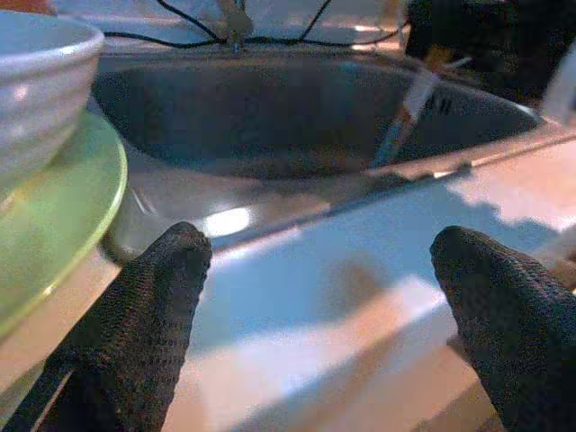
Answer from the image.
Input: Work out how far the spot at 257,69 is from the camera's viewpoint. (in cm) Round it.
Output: 52
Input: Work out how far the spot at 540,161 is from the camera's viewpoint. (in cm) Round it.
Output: 28
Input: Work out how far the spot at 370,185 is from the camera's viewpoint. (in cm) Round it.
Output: 21
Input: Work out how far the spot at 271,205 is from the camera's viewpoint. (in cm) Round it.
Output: 18
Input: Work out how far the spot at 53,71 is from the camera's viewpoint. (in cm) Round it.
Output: 10
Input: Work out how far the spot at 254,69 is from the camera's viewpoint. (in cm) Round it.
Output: 51
